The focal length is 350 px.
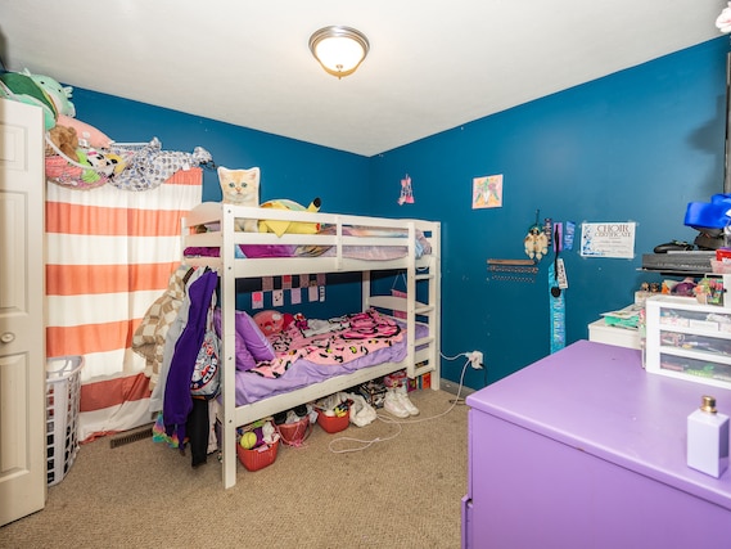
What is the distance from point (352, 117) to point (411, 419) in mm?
2497

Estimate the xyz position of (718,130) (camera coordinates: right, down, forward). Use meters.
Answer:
(1.90, -0.78, 1.91)

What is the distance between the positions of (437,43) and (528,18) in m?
0.44

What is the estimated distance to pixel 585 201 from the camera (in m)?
2.40

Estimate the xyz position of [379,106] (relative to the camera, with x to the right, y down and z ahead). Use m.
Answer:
(0.11, -1.30, 2.68)

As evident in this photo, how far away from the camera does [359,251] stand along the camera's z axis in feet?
8.47

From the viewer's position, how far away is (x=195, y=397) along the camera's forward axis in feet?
6.41

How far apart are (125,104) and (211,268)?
150cm

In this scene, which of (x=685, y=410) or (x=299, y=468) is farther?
(x=299, y=468)

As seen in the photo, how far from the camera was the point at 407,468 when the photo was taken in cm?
210

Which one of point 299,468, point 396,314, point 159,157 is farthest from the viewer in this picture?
point 396,314

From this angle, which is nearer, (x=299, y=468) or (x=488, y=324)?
(x=299, y=468)

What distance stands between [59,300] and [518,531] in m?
2.83

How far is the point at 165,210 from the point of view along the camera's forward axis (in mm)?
2591

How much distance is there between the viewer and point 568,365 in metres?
1.26

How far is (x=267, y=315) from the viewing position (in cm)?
305

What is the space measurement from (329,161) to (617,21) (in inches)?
100

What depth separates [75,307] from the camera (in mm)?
2307

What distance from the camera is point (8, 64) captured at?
6.70 ft

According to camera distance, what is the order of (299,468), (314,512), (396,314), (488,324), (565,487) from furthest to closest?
(396,314), (488,324), (299,468), (314,512), (565,487)

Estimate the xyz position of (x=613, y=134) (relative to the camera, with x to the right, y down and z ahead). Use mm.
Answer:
(1594, -902, 2262)

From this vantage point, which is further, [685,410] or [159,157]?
[159,157]

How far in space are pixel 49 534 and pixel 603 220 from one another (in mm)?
3496
